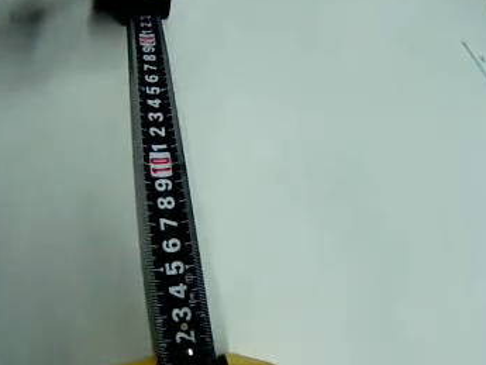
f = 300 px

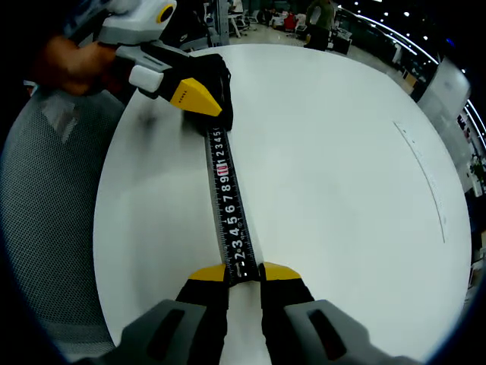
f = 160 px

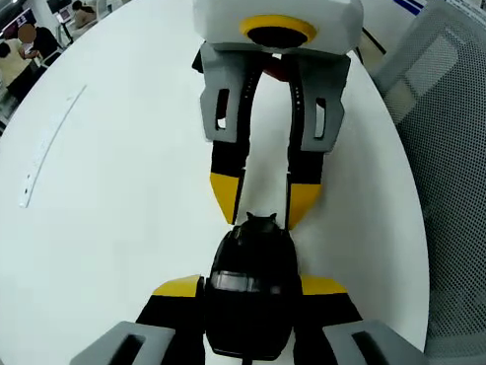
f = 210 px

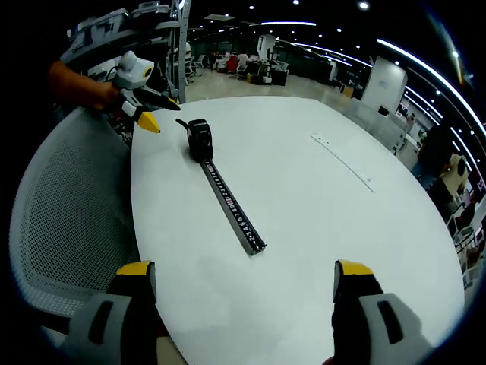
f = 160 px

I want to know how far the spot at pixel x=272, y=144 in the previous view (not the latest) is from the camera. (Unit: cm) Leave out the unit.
22.1

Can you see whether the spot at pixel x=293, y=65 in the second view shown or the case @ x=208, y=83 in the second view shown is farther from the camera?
spot at pixel x=293, y=65 in the second view shown

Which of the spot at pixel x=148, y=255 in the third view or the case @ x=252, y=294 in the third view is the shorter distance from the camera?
case @ x=252, y=294 in the third view

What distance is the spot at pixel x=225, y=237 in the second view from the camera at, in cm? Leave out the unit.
12.1

